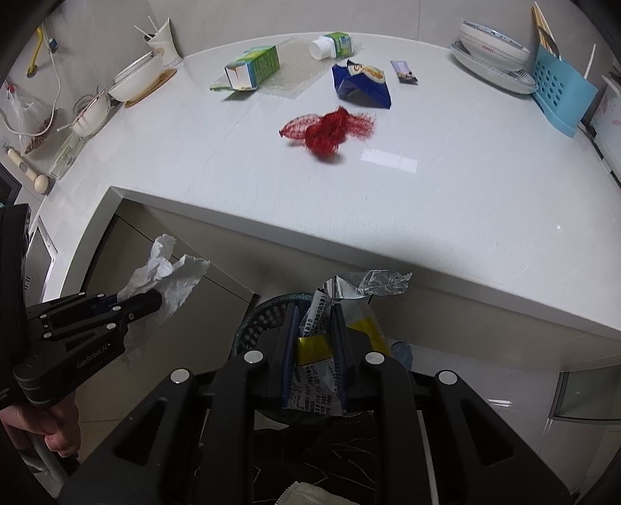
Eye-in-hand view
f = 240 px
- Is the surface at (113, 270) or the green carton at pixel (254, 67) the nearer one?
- The green carton at pixel (254, 67).
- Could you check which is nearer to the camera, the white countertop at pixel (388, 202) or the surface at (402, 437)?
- The surface at (402, 437).
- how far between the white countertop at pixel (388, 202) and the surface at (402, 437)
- 16.7 cm.
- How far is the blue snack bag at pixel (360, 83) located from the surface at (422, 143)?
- 9.2 cm.
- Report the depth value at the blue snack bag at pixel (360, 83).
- 20.4 cm.
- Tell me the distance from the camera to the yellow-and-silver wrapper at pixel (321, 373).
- 9.7 cm.
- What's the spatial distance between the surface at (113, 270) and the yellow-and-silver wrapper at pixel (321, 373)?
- 44.8 cm.
